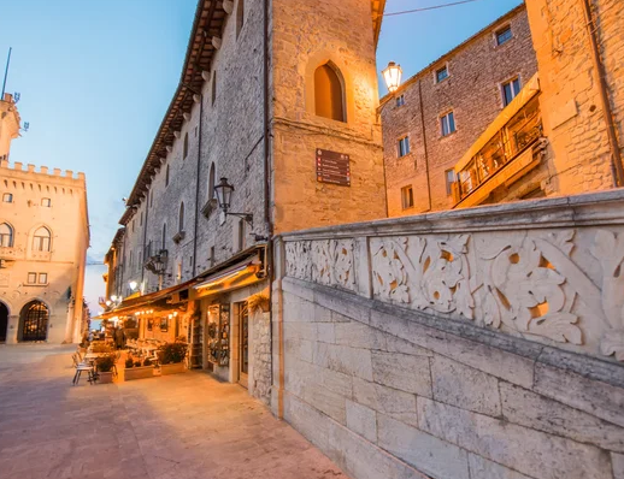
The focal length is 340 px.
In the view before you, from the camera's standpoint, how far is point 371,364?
368 cm

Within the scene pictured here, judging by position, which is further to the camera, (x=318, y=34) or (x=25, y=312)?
(x=25, y=312)

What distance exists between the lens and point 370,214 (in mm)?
8879

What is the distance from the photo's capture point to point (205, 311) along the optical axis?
11999mm

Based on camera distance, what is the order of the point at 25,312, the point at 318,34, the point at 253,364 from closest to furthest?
the point at 253,364 < the point at 318,34 < the point at 25,312

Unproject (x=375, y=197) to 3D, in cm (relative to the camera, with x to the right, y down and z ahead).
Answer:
(165, -108, 907)

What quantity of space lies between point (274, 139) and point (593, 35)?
7.21 metres

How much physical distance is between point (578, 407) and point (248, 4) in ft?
39.2

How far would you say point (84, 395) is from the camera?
8213 mm

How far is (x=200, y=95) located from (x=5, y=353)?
64.0 feet

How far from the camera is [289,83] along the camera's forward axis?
864 cm

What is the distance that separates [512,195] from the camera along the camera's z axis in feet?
36.0

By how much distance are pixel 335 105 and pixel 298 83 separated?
124 centimetres

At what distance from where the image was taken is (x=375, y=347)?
364 cm

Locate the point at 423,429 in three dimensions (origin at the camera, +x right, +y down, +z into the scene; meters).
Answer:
(0.99, 1.69, 2.99)

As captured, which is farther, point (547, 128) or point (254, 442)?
point (547, 128)

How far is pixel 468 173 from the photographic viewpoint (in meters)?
16.1

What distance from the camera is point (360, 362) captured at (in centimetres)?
386

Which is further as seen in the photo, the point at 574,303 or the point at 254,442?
the point at 254,442

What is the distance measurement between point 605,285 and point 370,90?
30.0 feet

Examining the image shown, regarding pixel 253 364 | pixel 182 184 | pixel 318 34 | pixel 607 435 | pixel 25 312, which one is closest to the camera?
pixel 607 435

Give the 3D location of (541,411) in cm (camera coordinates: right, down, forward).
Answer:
(147, 110, 217)

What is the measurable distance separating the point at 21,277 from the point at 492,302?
37468 millimetres
